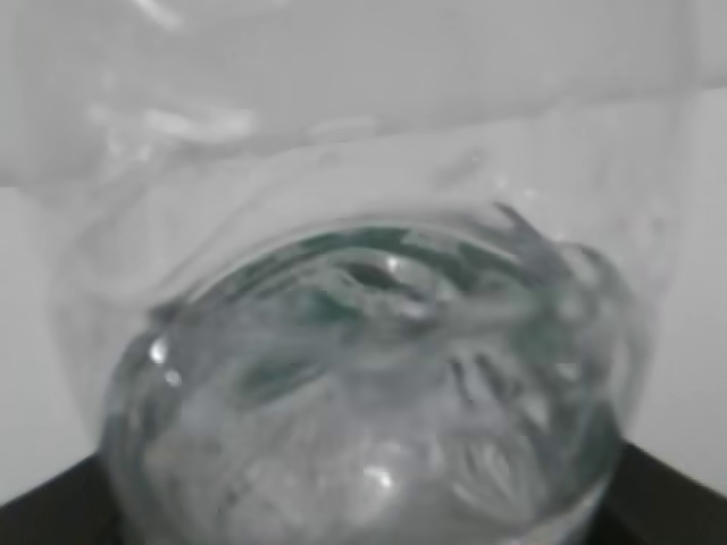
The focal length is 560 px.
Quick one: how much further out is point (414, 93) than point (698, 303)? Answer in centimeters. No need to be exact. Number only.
16
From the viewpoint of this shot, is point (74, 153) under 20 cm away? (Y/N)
N.
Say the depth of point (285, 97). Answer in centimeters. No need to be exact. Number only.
35
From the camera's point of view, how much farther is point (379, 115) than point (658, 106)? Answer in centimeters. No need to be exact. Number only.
5
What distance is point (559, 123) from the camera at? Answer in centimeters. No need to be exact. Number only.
31
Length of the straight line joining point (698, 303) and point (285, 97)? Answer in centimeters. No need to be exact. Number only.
26
